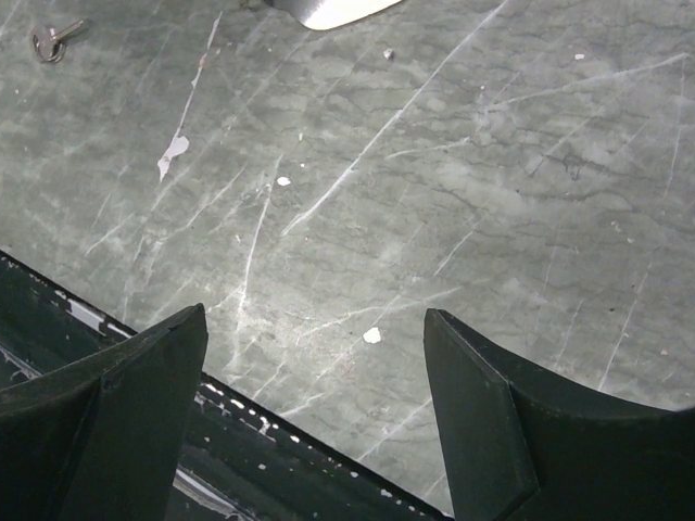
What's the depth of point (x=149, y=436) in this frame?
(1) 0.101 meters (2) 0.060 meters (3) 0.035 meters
1
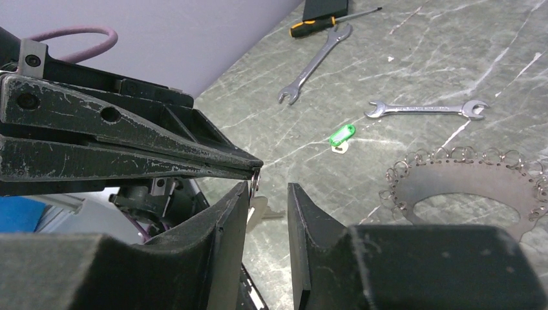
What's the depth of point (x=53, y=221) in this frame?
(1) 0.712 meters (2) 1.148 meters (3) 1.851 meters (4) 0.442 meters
1
